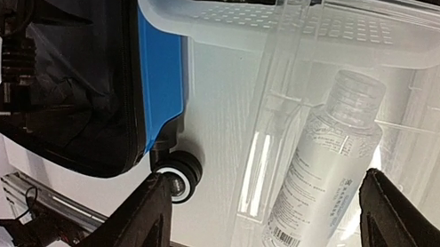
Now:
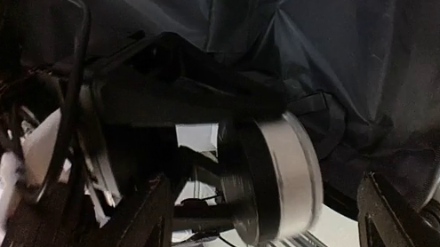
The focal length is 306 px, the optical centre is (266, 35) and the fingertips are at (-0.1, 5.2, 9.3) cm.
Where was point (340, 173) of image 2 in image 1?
[90, 146]
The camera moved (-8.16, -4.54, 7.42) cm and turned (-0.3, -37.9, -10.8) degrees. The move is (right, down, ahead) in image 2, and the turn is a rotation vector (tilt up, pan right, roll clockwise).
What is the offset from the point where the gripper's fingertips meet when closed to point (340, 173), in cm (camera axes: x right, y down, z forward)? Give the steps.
Same point in image 1: (90, 146)
Lens distortion: too large to triangulate
Depth by eye ≈ 31.3 cm
Right of the camera ≈ 8.3 cm
Down from the camera ≈ 15.6 cm
From the fingertips = (right, down, depth) - fingertips = (8.3, 15.6, 31.3) - (-0.1, 5.2, 9.3) = (8.4, 10.4, 22.0) cm
Would the fingertips close on that exact spot? no
